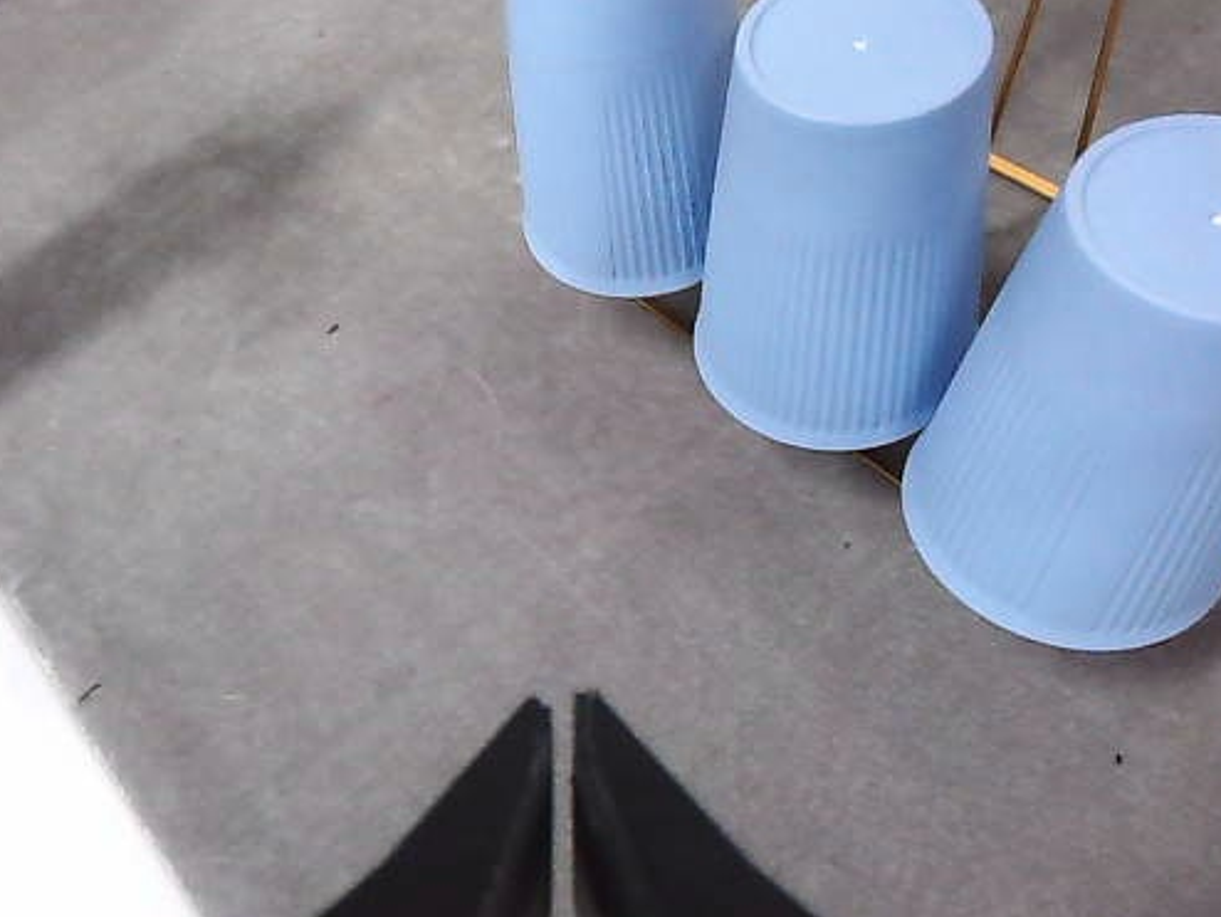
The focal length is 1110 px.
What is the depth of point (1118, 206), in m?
0.197
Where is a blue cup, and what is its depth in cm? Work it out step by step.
Position in the image: (841, 295)
Opposite edges: (718, 187), (982, 222)
Apparent span = sqrt((982 - 718)^2 + (222 - 187)^2) = 266 px
True span: about 6.3 cm
Distance = focal length * true span / apparent span = 1110 * 6.3 / 266 = 26.3 cm
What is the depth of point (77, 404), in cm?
43.4
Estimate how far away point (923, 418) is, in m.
0.307
